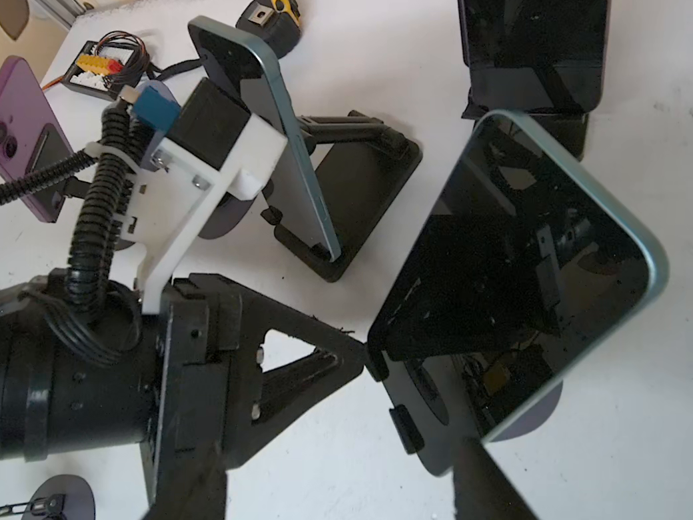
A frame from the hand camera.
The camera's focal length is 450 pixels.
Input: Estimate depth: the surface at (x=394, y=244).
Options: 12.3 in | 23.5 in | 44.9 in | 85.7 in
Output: 12.3 in
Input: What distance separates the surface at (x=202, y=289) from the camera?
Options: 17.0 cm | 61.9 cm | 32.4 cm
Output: 17.0 cm
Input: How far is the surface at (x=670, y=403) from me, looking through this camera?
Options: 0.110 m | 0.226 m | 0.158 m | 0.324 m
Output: 0.226 m
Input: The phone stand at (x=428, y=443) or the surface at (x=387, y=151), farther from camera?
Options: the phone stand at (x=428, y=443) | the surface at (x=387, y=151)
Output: the surface at (x=387, y=151)
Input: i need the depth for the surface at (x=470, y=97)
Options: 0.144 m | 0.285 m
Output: 0.285 m
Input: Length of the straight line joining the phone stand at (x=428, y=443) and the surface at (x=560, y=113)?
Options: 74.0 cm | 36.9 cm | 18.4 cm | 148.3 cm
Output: 18.4 cm
